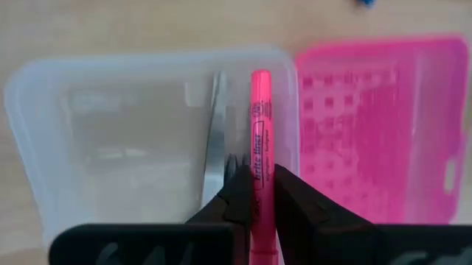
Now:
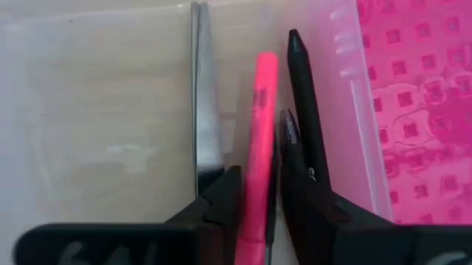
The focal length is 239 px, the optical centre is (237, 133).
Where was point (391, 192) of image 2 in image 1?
hidden
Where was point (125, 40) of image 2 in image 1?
[148, 103]
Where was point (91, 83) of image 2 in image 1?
[124, 133]
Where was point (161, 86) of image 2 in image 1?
[172, 135]
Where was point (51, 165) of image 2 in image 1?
[98, 186]
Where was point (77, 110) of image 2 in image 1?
[115, 151]
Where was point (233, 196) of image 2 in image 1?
on the gripper
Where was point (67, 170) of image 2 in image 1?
[108, 189]
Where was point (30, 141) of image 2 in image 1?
[84, 171]
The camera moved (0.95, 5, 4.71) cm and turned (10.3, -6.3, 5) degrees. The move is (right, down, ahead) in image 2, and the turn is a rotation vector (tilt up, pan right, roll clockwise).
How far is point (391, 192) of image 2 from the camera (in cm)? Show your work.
Match in image 1: hidden, so can't triangulate
Estimated depth ≈ 12.3 cm
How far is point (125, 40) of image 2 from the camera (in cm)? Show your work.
Match in image 1: (148, 103)
Lens distortion: small
With the camera's turn undone = (148, 103) rotated by (-10.3, 6.3, -5) degrees = (177, 153)
Parallax in y = 153 − 40 = 113 px
Pixels from centre = 153 − 133 = 20 px
Depth = (focal length × move down − pixels from centre × move ahead) ÷ parallax = (239 × 5 − 20 × 4.71) ÷ 113 = (1195 − 94.2) ÷ 113 = 1100.8 ÷ 113 = 9.7 cm
